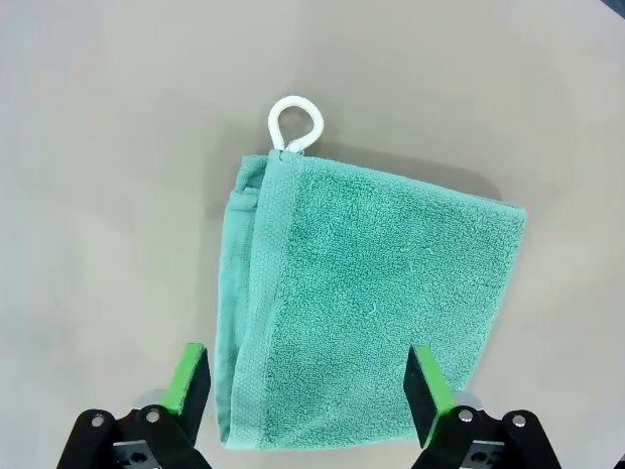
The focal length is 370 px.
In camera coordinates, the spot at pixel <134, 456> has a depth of 77 mm.
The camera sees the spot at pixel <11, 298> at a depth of 206 mm.
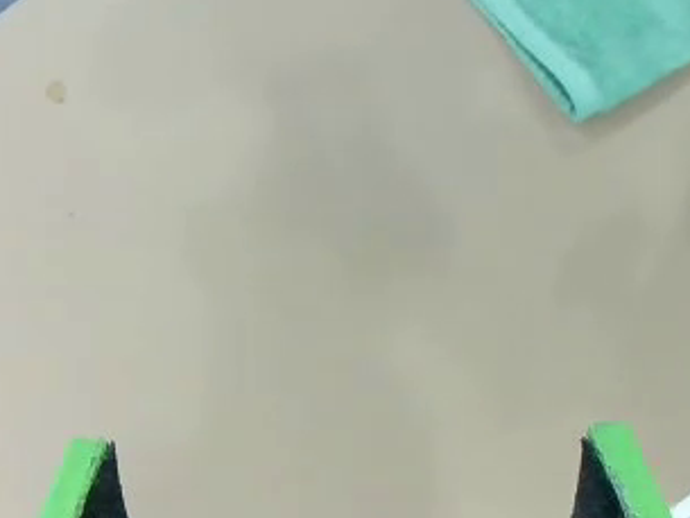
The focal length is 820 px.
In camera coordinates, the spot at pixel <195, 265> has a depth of 564 mm.
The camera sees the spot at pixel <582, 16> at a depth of 560 mm.
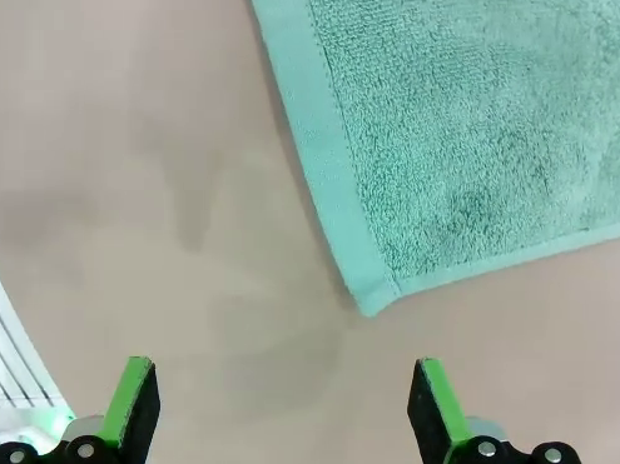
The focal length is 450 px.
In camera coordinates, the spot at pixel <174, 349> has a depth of 185 mm.
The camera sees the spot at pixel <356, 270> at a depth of 169 mm.
